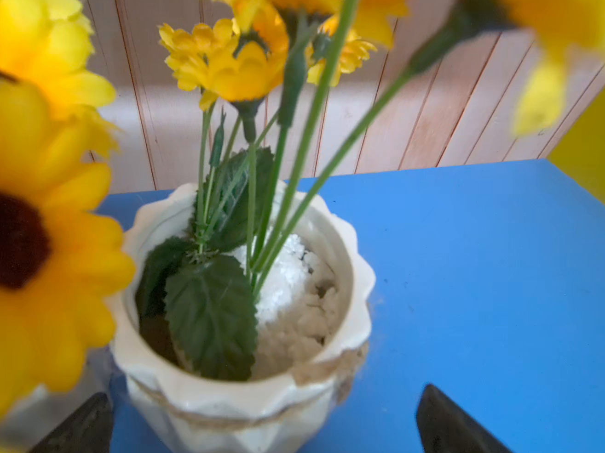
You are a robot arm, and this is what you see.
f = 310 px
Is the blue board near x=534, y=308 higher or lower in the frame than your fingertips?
higher
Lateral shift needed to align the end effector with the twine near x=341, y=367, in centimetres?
2.0 to the right
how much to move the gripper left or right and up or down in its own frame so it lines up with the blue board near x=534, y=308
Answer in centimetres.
15.9 to the right / 3.4 down
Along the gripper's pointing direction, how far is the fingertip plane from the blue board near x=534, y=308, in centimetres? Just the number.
7.9
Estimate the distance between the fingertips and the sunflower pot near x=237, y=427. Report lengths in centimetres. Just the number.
2.0
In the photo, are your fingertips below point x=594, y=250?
yes
